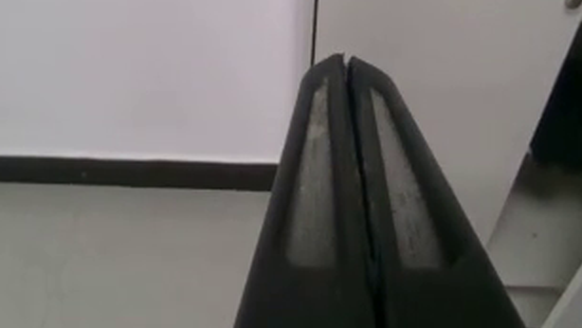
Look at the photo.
<question>At what distance from the camera does point (554,103) appear? [inches]</question>
<answer>31.3 inches</answer>
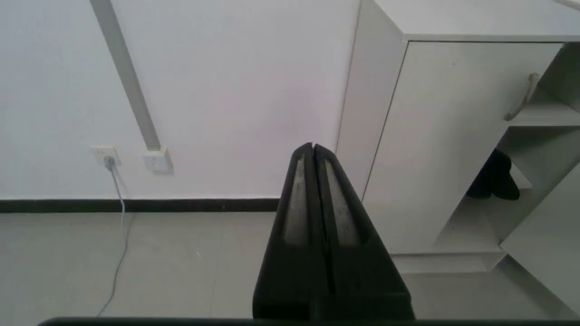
<question>At what distance from the camera does point (415,278) appear? [inches]</question>
<answer>36.5 inches</answer>
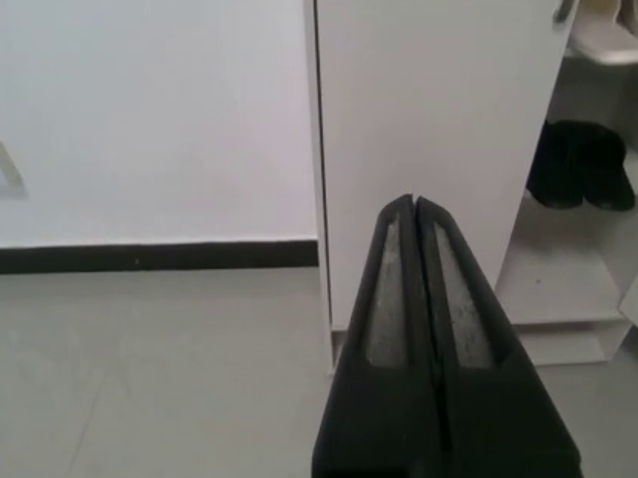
<question>At what distance from the camera does point (637,212) appear? [inches]</question>
<answer>28.4 inches</answer>
